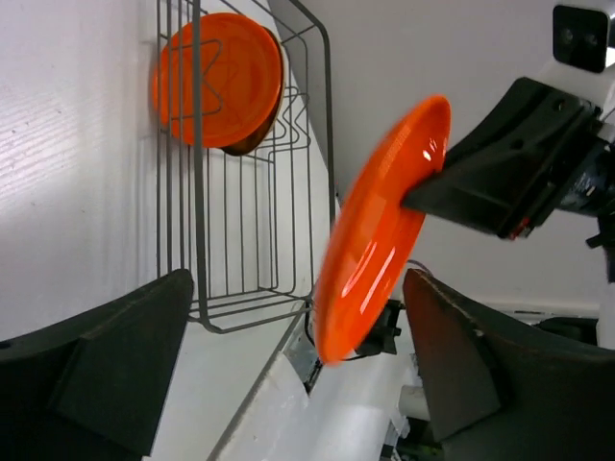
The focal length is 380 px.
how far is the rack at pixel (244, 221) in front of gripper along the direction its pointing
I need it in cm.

27.4 centimetres

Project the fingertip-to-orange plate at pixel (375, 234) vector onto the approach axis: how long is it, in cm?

6.4 centimetres

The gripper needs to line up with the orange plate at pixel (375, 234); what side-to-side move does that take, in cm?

right by 4.6 centimetres

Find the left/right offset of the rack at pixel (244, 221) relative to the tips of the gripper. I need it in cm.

left by 8.7 centimetres

